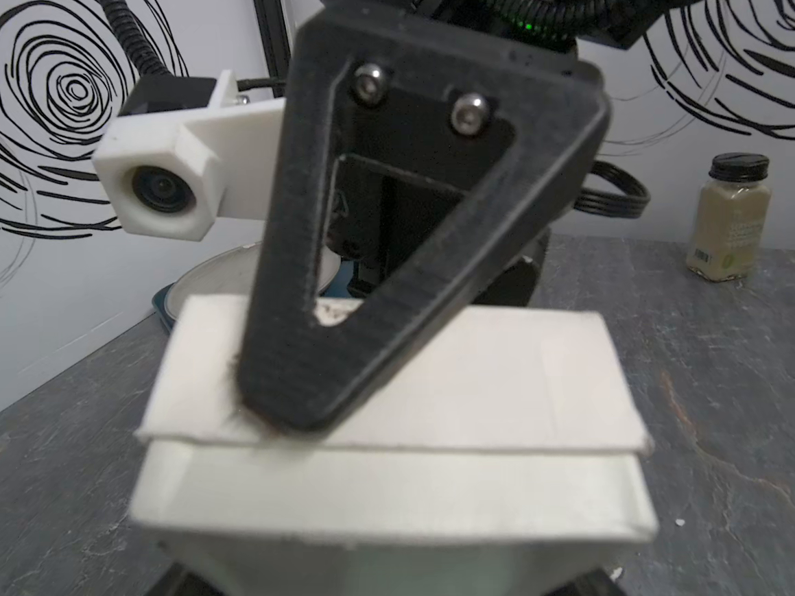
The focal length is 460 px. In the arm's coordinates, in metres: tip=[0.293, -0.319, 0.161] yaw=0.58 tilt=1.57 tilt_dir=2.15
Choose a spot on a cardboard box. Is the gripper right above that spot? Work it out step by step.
Cardboard box: at (394, 498)
Where the gripper would land: (386, 546)
Offset right in the image ≈ 0.007 m
Offset up in the image ≈ -0.017 m (as if seen from straight overhead; perspective puts the point's pixel above the landing spot)
Image right, in the arm's axes = (cos(yaw), sin(yaw)) = (cos(0.58), sin(0.58)) = (0.836, 0.548)
Image up, in the arm's axes = (-sin(yaw), cos(yaw)) = (-0.548, 0.836)
Move = offset right × image right + offset up × image up = 0.007 × (0.836, 0.548) + (-0.017) × (-0.548, 0.836) = (0.015, -0.010) m
New position = tip + move = (0.293, -0.319) + (0.015, -0.010) = (0.308, -0.329) m
Length of the move = √(0.015² + (-0.010)²) = 0.018 m
Lined up (within 0.02 m)? 0.018 < 0.02, so yes
